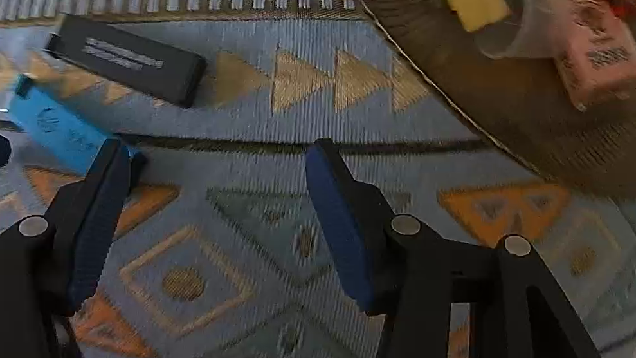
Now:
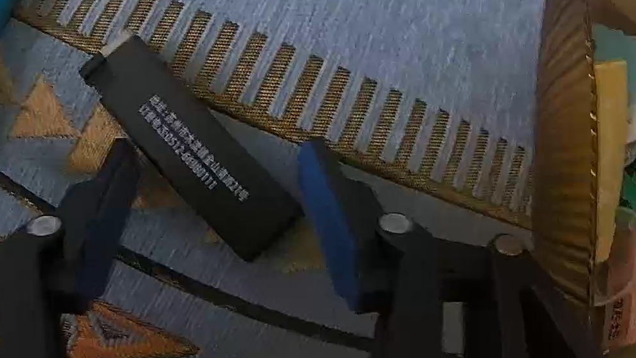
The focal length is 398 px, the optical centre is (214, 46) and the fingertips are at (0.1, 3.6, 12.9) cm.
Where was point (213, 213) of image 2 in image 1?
[149, 85]
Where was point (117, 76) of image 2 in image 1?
[66, 41]
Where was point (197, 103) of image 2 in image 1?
[119, 19]
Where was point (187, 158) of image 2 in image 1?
[119, 61]
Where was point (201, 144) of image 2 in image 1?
[125, 49]
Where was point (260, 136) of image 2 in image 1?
[166, 26]
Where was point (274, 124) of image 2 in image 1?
[173, 15]
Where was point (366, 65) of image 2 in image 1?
out of view
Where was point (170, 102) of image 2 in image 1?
[99, 36]
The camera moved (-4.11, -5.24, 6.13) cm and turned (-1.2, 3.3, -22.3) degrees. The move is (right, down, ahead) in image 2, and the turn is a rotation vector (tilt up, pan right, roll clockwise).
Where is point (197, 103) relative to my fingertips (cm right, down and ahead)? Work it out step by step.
Match in image 1: (119, 19)
Lens distortion: small
Without the rotation = (119, 19) rotated by (1.2, -3.3, 22.3) degrees = (114, -29)
Shift in y = -29 − 103 = -132 px
Pixels from centre = -29 − 46 = -75 px
Depth = (focal length × move down − pixels from centre × move ahead) / shift = (398 × (-5.24) − (-75) × 6.13) / (-132) = (-2085.52 − (-459.75)) / (-132) = -1625.77 / (-132) = 12.3 cm
Right of the camera = (x − centre x) × depth / focal length = (197 − 214) × 12.3 / 398 = -0.5 cm
Down from the camera = (y − centre y) × depth / focal length = (103 − 46) × 12.3 / 398 = 1.8 cm
Offset = (right, down, depth) − fingertips = (-0.5, 1.8, 12.3) − (0.1, 3.6, 12.9) = (-0.6, -1.8, -0.6) cm
Is that point where the fingertips would close? no
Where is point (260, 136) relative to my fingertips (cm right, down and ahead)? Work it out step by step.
Match in image 1: (166, 26)
Lens distortion: small
Without the rotation = (166, 26) rotated by (1.2, -3.3, 22.3) degrees = (156, -4)
Shift in y = -4 − 136 = -140 px
Pixels from centre = -4 − 46 = -50 px
Depth = (focal length × move down − pixels from centre × move ahead) / shift = (398 × (-5.24) − (-50) × 6.13) / (-140) = (-2085.52 − (-306.5)) / (-140) = -1779.02 / (-140) = 12.7 cm
Right of the camera = (x − centre x) × depth / focal length = (260 − 214) × 12.7 / 398 = 1.5 cm
Down from the camera = (y − centre y) × depth / focal length = (136 − 46) × 12.7 / 398 = 2.9 cm
Offset = (right, down, depth) − fingertips = (1.5, 2.9, 12.7) − (0.1, 3.6, 12.9) = (1.4, -0.7, -0.2) cm
Is that point where the fingertips would close? yes
